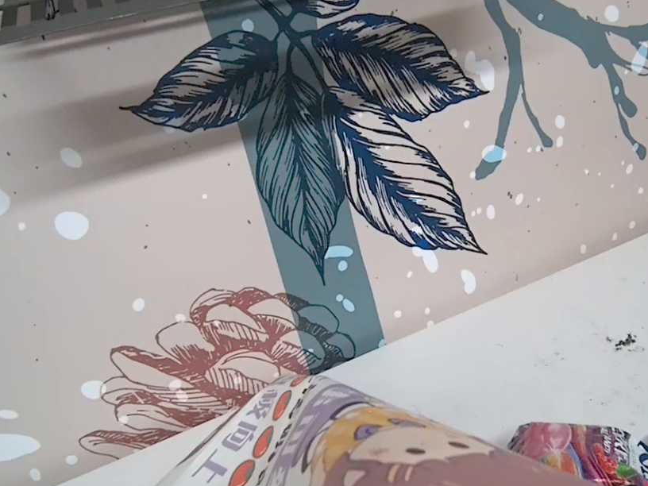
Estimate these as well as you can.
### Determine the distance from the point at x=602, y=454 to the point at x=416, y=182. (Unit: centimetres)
about 31.6 centimetres

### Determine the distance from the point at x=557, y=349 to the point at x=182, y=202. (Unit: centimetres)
about 36.9 centimetres

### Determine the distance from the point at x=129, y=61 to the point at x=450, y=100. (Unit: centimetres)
about 29.1 centimetres

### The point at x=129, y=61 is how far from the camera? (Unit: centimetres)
about 44.4 centimetres

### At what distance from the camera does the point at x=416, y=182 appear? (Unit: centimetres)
about 54.9 centimetres

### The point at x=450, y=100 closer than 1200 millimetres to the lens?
yes

